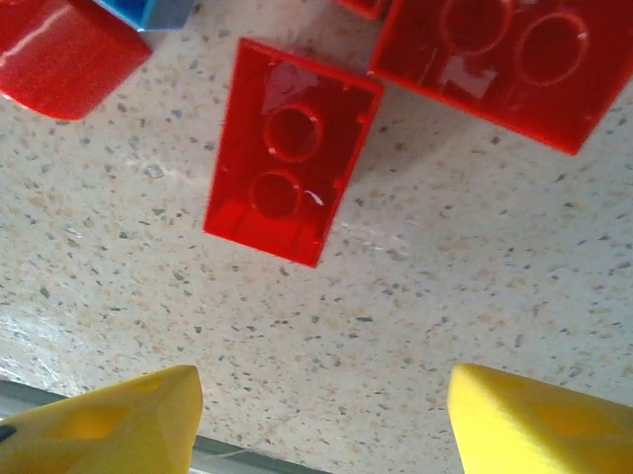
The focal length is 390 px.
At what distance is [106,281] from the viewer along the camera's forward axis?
0.473 feet

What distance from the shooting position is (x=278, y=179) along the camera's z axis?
0.094 metres

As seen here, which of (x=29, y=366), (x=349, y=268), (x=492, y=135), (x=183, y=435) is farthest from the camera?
(x=29, y=366)

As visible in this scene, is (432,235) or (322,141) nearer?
(322,141)

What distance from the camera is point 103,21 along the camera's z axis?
0.302 feet

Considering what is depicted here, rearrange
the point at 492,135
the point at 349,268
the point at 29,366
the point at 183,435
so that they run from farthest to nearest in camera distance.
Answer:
the point at 29,366 > the point at 349,268 > the point at 492,135 > the point at 183,435

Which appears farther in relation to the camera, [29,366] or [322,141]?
[29,366]

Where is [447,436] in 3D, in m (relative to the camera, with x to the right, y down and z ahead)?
(0.056, 0.084, 0.165)

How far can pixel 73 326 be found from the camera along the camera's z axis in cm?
15.8

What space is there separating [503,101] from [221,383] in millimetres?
147

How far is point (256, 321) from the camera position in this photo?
14.5cm

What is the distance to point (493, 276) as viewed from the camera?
12.4cm

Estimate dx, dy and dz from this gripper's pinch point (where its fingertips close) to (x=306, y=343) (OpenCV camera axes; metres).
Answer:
(-0.006, 0.004, 0.055)

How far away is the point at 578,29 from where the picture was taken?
7.1 centimetres

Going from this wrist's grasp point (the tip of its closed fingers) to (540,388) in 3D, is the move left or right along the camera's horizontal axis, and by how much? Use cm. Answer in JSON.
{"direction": "right", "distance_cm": 4.2}

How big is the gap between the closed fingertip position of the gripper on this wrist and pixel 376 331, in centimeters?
5.2

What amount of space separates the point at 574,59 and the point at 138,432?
10.4cm

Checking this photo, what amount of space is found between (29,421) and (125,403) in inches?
0.58

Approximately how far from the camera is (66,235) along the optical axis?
136 mm

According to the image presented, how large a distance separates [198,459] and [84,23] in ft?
0.644

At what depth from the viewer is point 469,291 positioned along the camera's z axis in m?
0.128

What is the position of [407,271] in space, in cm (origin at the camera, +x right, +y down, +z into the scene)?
(2.9, 1.0, 12.7)

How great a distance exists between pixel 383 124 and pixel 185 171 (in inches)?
2.40

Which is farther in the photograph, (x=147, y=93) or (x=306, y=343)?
(x=306, y=343)

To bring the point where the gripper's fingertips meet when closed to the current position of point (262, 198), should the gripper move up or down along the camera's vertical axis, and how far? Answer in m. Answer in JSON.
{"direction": "up", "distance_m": 0.045}

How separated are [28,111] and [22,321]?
9.3cm

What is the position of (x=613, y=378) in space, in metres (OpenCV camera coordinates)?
(0.108, 0.050, 0.139)
